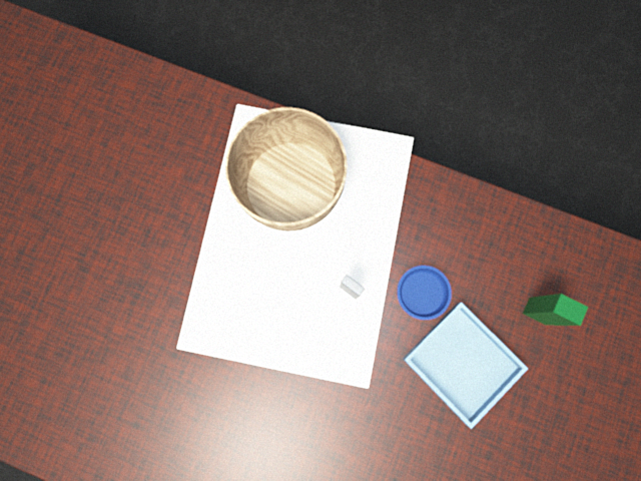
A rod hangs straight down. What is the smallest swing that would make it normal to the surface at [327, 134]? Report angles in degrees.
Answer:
87°
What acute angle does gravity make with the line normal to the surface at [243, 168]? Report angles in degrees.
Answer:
77°
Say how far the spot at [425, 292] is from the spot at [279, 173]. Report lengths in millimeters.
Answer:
257 millimeters
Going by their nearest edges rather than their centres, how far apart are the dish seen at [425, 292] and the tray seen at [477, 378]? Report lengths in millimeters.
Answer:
6 millimeters
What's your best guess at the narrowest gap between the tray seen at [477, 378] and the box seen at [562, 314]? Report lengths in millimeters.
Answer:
53 millimeters
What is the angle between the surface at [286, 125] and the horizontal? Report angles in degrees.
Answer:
84°
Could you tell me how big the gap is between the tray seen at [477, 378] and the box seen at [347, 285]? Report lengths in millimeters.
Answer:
98 millimeters
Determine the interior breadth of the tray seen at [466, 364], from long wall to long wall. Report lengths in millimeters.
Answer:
96 millimeters
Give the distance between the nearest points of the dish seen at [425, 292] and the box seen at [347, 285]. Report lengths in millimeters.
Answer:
48 millimeters
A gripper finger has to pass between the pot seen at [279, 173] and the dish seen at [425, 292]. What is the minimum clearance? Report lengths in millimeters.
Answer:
127 millimeters
